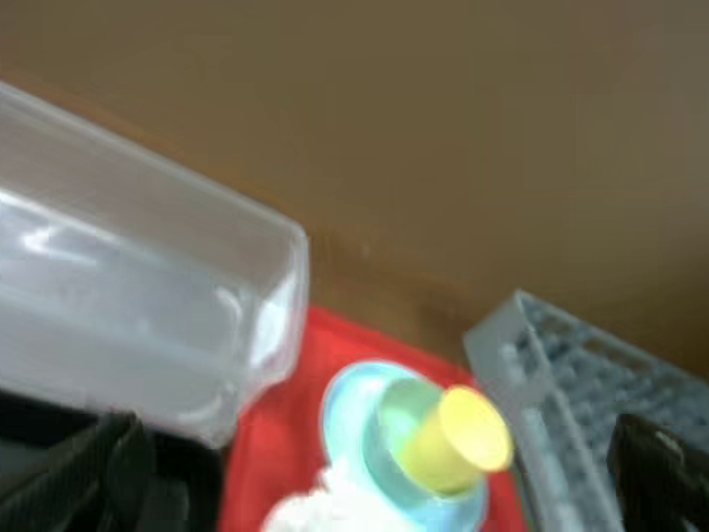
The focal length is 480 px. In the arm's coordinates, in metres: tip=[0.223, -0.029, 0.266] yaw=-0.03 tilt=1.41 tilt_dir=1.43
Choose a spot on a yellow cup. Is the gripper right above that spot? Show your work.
Yellow cup: at (461, 435)
Where the gripper would land: below the image
Offset right in the image: about 0.203 m
Offset up in the image: about 0.177 m
Image right, in the arm's axes = (cos(yaw), sin(yaw)) = (cos(-0.03), sin(-0.03)) = (1.000, -0.030)
Image up, in the arm's axes = (-sin(yaw), cos(yaw)) = (0.030, 1.000)
Move = offset right * image right + offset up * image up = 0.203 * (1.000, -0.030) + 0.177 * (0.030, 1.000) = (0.208, 0.171) m
Target = tip + move = (0.223, -0.029) + (0.208, 0.171) = (0.431, 0.142) m
Distance to move = sqrt(0.208^2 + 0.171^2) = 0.269 m
Lined up (within 0.02 m)? 0.269 >= 0.02, so no
